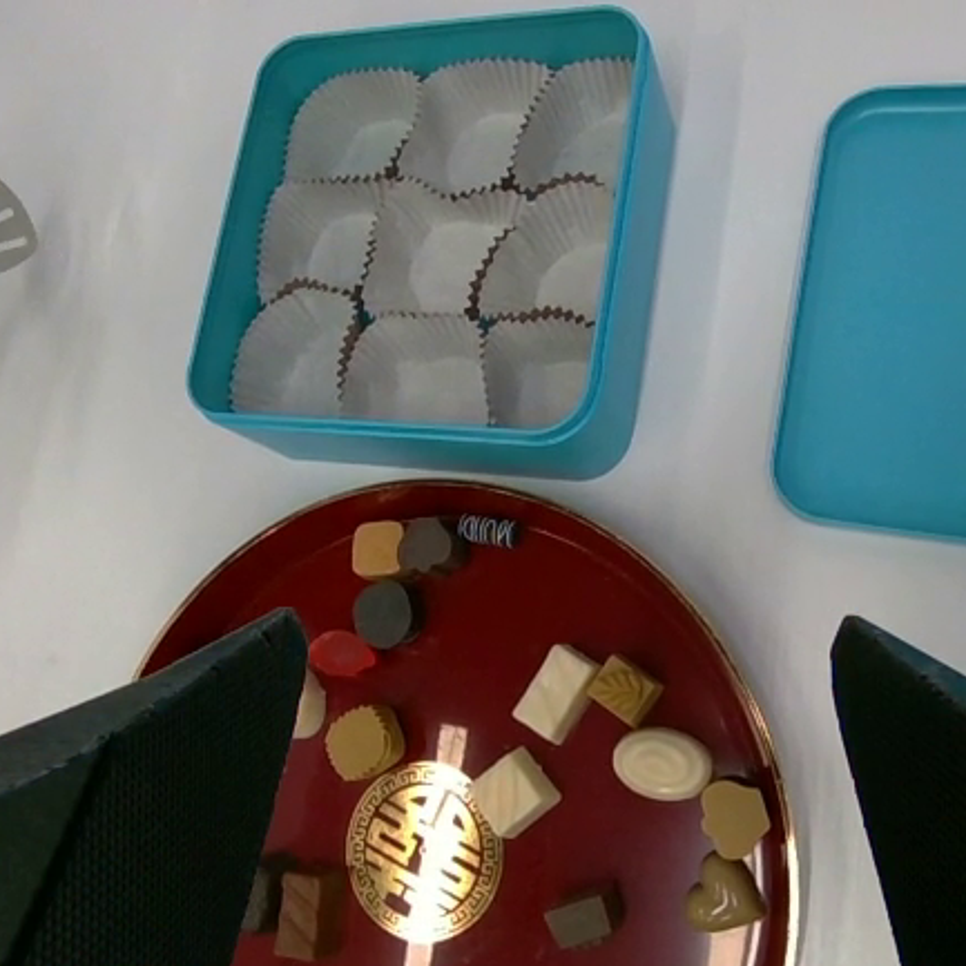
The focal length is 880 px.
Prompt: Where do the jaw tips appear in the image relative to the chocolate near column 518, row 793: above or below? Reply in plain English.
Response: The jaw tips appear above the chocolate near column 518, row 793 in the image.

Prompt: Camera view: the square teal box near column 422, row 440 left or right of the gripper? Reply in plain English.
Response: The lateral correction needed for the square teal box near column 422, row 440 is to the left.

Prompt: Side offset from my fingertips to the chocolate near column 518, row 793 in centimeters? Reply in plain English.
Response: The left-right offset of the chocolate near column 518, row 793 with respect to the end effector is 2.1 centimetres left.

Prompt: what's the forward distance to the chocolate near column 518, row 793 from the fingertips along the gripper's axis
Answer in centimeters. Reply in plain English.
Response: The along-axis distance from the fingertips to the chocolate near column 518, row 793 works out to 5.6 centimetres.

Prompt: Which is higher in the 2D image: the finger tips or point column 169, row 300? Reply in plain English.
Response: Point column 169, row 300 is higher in the 2D image.

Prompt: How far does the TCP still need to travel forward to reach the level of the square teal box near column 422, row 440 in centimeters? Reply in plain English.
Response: Ignoring sideways offset, the square teal box near column 422, row 440 is ahead of the fingertips along the approach axis by 16.4 centimetres.

